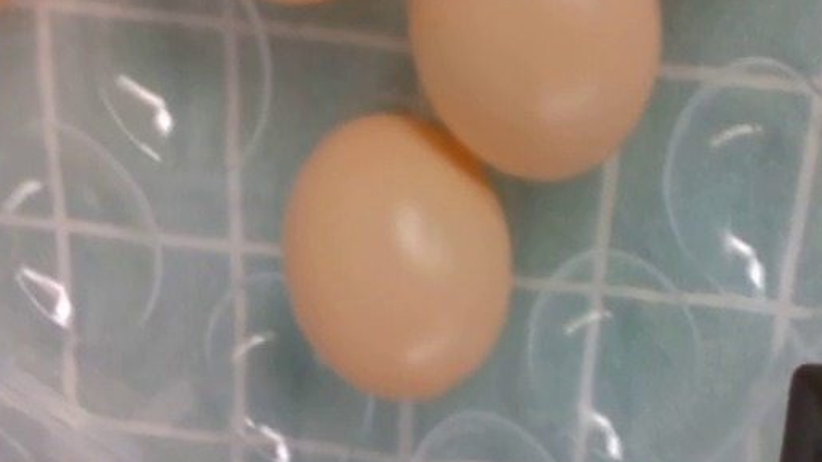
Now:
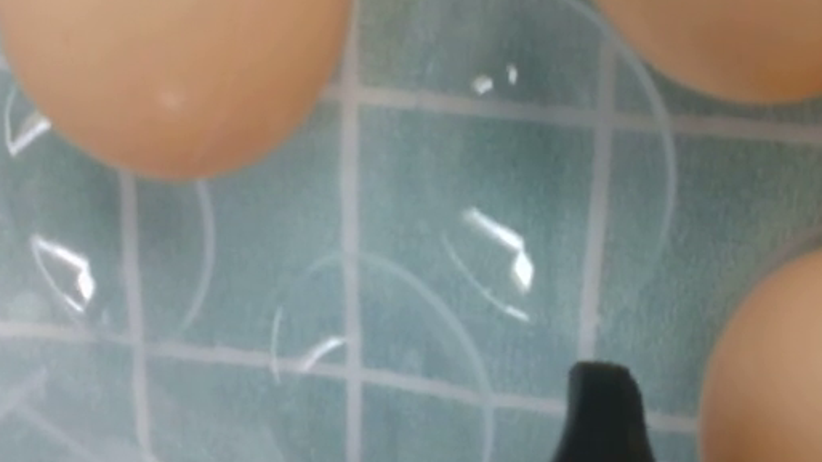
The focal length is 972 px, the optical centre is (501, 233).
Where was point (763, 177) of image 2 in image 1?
[338, 68]
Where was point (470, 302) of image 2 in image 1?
[142, 164]
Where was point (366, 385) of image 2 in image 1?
[71, 235]
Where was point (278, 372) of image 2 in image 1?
out of view
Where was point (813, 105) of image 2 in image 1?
[364, 17]
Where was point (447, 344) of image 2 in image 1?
[127, 197]
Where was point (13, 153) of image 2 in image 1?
out of view
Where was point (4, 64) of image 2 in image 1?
out of view
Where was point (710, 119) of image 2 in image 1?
[299, 26]
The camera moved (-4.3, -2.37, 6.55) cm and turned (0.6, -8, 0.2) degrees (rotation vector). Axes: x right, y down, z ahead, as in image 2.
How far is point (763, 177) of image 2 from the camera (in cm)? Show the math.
Same point in image 1: (338, 68)
Lens distortion: small
Corrected for the turn = (338, 68) rotated by (-0.6, 8, -0.2) degrees = (475, 81)
Disparity in x = 475 - 763 = -288 px
Pixels from centre = 475 - 501 = -26 px
Depth = (focal length * move right - pixels from centre * move ahead) / disparity = (972 * (-4.3) - (-26) * 6.55) / (-288) = (-4179.6 - (-170.3)) / (-288) = -4009.3 / (-288) = 13.9 cm
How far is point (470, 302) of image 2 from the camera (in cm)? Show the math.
Same point in image 1: (142, 164)
Lens distortion: small
Corrected for the turn = (142, 164) rotated by (-0.6, 8, -0.2) degrees = (290, 178)
Disparity in x = 290 - 470 = -180 px
Pixels from centre = 290 - 501 = -211 px
Depth = (focal length * move right - pixels from centre * move ahead) / disparity = (972 * (-4.3) - (-211) * 6.55) / (-180) = (-4179.6 - (-1382.05)) / (-180) = -2797.55 / (-180) = 15.5 cm
